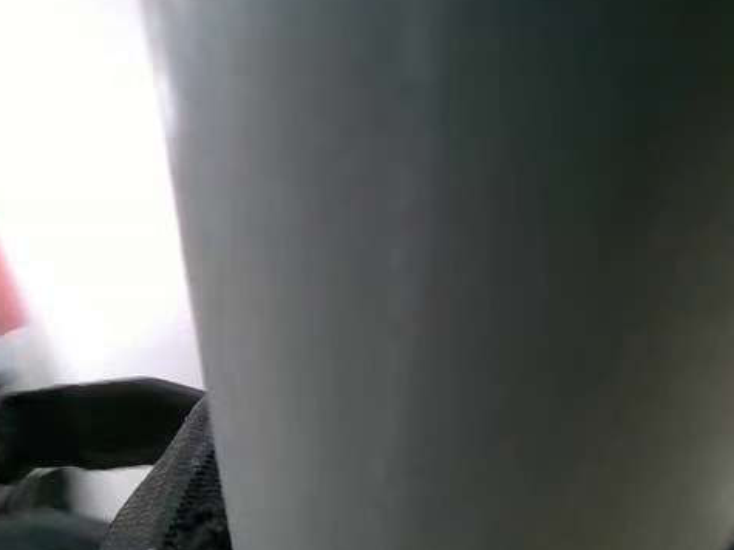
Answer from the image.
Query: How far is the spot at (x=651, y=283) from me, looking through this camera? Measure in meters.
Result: Maybe 0.043m.
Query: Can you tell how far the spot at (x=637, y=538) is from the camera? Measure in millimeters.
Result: I'd say 56mm.
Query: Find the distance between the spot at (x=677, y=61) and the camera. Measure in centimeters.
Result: Around 3.8cm.
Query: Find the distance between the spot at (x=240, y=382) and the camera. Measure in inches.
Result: 2.2in from the camera.
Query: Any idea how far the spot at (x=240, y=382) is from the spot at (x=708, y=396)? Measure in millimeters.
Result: Straight line: 39mm.
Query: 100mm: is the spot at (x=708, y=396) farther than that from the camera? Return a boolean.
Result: false
